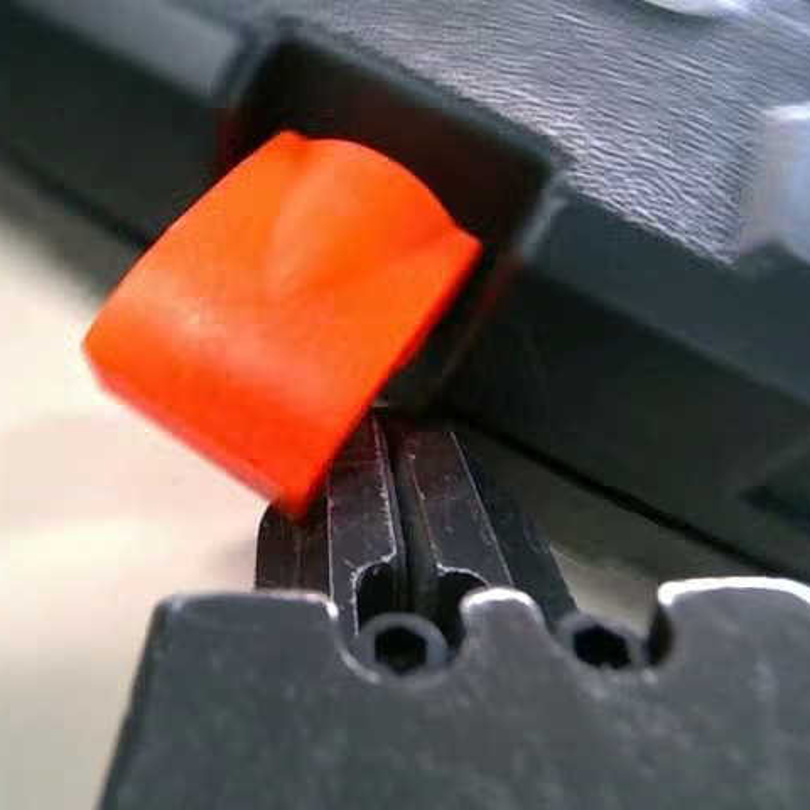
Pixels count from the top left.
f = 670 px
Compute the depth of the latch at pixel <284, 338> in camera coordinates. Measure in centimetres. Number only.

6.9

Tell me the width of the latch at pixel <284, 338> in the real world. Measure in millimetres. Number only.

29

